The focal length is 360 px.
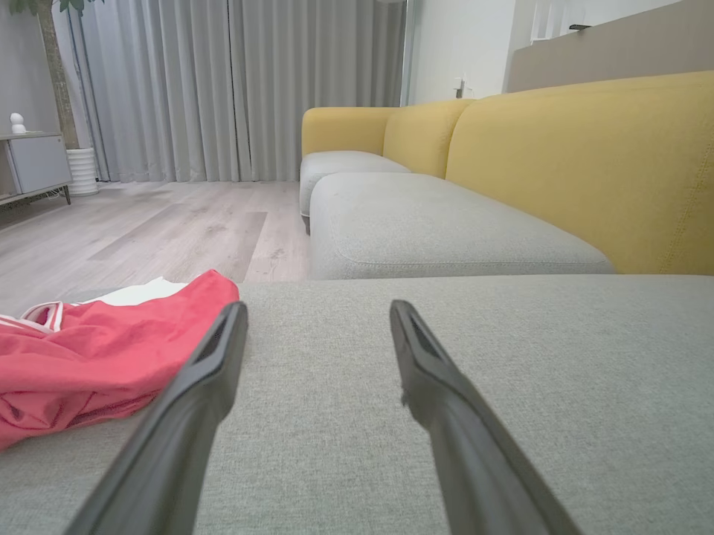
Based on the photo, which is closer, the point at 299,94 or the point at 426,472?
the point at 426,472

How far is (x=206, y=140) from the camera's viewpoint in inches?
133.07

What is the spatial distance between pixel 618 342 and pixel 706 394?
71 mm

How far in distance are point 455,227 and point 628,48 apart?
0.922m

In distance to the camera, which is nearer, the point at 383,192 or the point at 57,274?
the point at 383,192

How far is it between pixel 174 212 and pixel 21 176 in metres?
0.881

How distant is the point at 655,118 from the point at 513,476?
36.07 inches

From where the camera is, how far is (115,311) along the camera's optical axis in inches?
12.05

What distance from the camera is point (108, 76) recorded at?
305.1 cm

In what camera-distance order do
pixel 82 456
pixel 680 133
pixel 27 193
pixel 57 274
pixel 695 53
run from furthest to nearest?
1. pixel 27 193
2. pixel 57 274
3. pixel 695 53
4. pixel 680 133
5. pixel 82 456

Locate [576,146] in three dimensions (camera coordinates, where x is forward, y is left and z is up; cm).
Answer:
(92.5, -51.8, 28.7)

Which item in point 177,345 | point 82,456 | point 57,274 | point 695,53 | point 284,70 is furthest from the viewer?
point 284,70

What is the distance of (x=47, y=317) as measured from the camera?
296mm

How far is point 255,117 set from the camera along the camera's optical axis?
133.78 inches

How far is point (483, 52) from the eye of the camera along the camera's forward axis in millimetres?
2013

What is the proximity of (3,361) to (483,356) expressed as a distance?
33.9cm

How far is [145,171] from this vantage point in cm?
336.9

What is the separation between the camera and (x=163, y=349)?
9.99 inches

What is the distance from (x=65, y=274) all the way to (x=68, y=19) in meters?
2.938

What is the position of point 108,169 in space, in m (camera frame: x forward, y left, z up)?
(3.298, 2.399, 0.965)

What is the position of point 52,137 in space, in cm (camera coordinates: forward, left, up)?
(218.6, 200.6, 87.3)

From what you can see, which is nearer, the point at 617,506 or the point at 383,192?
the point at 617,506

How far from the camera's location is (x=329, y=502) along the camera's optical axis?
0.187 m
